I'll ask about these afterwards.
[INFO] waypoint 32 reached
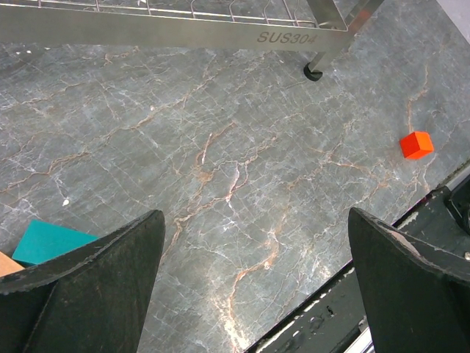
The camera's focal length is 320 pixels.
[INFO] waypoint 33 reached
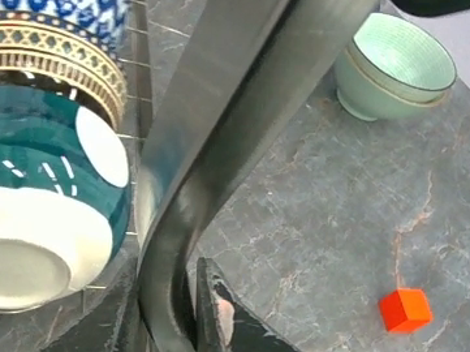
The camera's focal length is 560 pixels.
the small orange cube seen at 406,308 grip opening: 3.6 cm.
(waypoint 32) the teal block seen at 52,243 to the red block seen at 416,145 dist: 37.8 cm.
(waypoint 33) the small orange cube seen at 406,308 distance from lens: 41.9 cm.
